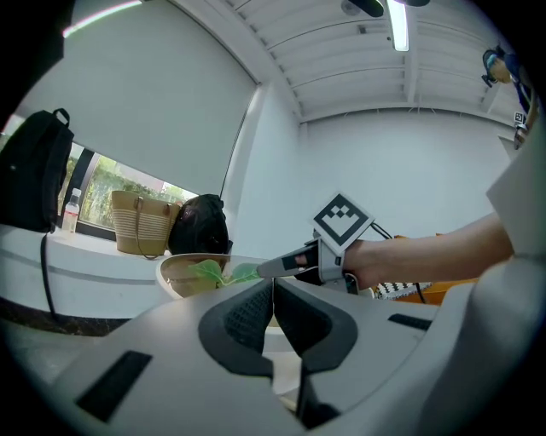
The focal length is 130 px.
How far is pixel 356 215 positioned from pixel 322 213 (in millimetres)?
45

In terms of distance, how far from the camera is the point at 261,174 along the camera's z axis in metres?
1.119

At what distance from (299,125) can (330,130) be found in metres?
0.605

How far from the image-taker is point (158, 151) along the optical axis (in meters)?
0.578

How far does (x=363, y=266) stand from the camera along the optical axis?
0.155 meters

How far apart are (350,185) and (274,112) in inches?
52.70

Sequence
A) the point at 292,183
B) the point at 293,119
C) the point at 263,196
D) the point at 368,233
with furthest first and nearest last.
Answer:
the point at 293,119, the point at 292,183, the point at 368,233, the point at 263,196

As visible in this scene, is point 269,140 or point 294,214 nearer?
point 269,140

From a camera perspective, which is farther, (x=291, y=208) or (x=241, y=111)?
(x=291, y=208)

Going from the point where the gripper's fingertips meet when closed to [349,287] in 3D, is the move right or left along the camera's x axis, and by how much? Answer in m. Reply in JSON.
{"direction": "right", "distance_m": 0.099}

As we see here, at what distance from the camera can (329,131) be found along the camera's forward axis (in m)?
1.869

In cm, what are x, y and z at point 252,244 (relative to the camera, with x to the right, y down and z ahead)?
(-15.8, 23.6, 99.6)

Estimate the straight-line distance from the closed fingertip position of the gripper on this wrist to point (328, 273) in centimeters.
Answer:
7.9

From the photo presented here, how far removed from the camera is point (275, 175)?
132.1cm

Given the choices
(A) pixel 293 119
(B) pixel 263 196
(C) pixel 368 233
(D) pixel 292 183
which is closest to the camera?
(B) pixel 263 196

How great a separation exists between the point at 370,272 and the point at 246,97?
189.2 cm

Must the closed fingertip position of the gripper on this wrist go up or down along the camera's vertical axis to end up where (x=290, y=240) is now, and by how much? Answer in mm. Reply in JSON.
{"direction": "down", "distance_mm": 274}

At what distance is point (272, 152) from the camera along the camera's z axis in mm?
1283

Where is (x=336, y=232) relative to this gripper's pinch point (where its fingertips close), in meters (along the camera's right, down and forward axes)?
(0.074, -0.031, 0.043)

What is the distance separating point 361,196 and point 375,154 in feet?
2.279

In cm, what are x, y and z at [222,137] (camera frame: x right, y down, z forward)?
(-43.6, -68.1, 99.0)

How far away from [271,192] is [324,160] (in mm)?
1135

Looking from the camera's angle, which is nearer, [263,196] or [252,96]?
[263,196]

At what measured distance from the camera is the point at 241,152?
1062 mm

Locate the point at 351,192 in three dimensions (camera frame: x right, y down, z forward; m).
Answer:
(1.024, -0.289, 1.513)

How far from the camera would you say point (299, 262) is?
191 millimetres

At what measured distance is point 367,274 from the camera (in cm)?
15.3
